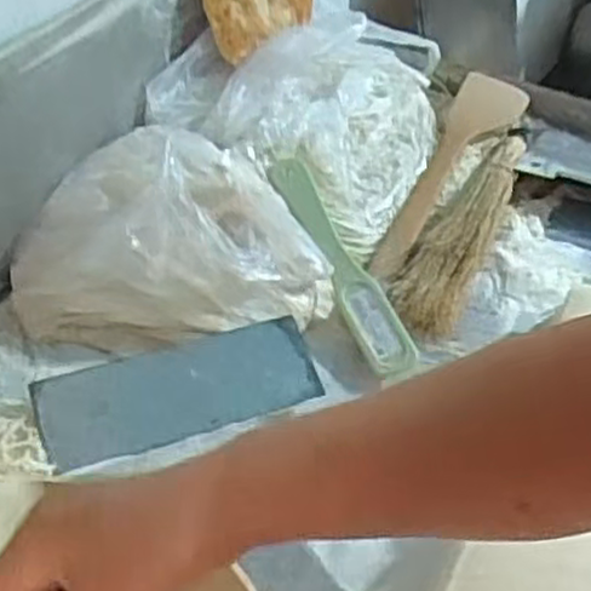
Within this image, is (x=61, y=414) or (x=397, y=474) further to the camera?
(x=61, y=414)

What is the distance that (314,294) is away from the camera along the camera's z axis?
0.700 meters

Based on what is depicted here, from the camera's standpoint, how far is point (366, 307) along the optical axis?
685 millimetres

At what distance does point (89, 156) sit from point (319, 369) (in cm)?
26.4

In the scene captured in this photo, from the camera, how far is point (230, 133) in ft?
2.579

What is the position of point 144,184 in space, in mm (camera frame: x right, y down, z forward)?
(-118, -87, 703)

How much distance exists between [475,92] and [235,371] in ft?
1.362

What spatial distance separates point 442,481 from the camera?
0.363 metres

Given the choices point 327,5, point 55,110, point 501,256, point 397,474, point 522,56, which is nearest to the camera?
point 397,474

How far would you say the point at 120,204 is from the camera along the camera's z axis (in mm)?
702

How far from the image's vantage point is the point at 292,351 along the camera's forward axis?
67.1 centimetres

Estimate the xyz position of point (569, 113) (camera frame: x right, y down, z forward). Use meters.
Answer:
(0.278, -0.185, 0.886)

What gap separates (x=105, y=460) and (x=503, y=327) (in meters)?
0.321

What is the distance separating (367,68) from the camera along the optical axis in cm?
85.4

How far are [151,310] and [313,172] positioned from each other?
7.73 inches

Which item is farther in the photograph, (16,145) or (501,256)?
(501,256)

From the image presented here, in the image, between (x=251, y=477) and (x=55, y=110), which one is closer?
(x=251, y=477)

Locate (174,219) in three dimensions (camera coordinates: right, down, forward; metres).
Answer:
(-0.091, -0.058, 0.683)

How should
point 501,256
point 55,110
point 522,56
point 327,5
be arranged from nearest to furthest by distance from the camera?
point 55,110
point 501,256
point 327,5
point 522,56

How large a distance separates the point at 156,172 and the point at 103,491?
382 millimetres

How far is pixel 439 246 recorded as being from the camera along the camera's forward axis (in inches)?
28.62

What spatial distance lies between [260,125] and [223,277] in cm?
17.5

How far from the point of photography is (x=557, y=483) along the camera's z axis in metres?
0.352
